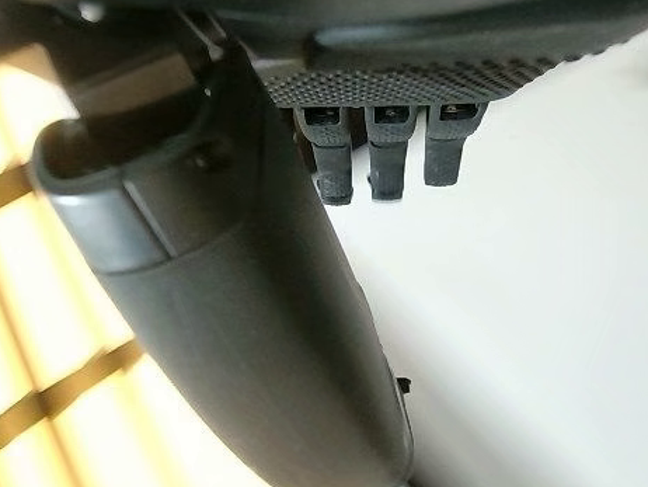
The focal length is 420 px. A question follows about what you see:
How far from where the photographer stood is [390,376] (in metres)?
0.086

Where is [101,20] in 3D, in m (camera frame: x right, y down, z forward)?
(-0.025, -0.025, 0.053)

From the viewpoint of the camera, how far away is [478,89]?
8.5 cm

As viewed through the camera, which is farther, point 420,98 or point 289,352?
point 420,98

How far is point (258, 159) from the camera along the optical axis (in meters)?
0.056

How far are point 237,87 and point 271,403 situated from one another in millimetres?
47

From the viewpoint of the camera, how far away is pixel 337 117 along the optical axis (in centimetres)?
12.9

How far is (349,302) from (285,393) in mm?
18

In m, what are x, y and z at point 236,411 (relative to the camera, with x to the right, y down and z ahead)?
(-0.014, 0.027, 0.068)

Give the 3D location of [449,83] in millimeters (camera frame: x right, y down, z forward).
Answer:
(24, -31, 83)

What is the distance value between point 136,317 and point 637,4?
0.080 metres

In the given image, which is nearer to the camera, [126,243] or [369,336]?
[126,243]

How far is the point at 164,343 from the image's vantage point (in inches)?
2.44

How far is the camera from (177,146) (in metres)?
0.051

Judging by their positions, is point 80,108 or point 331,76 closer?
point 80,108

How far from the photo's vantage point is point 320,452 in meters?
0.077

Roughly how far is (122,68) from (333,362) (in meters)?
0.050

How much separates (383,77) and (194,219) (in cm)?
4.6

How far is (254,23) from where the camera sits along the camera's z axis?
0.057 meters

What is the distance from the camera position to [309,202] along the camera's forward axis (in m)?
0.065
